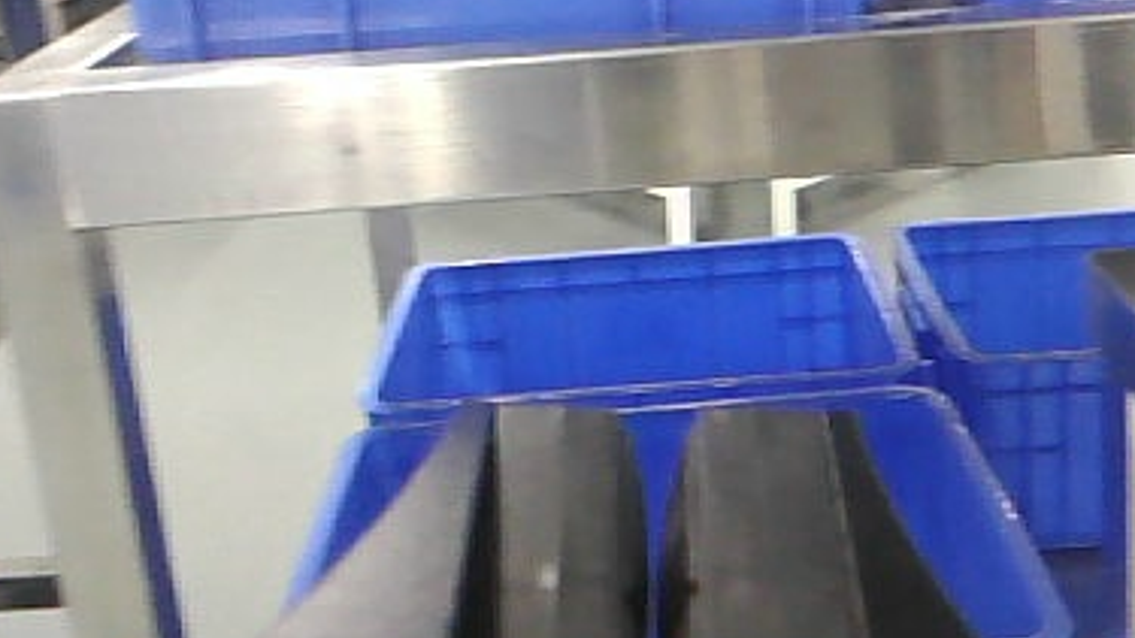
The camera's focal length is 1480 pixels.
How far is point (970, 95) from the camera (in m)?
0.606
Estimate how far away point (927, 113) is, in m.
0.607
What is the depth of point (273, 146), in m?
0.606
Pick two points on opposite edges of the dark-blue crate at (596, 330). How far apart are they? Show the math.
Real size ≈ 43.9 cm
Edge pixels: (378, 347), (891, 309)
Size in pixels = √((891 − 378)² + (347 − 309)²) = 514 px
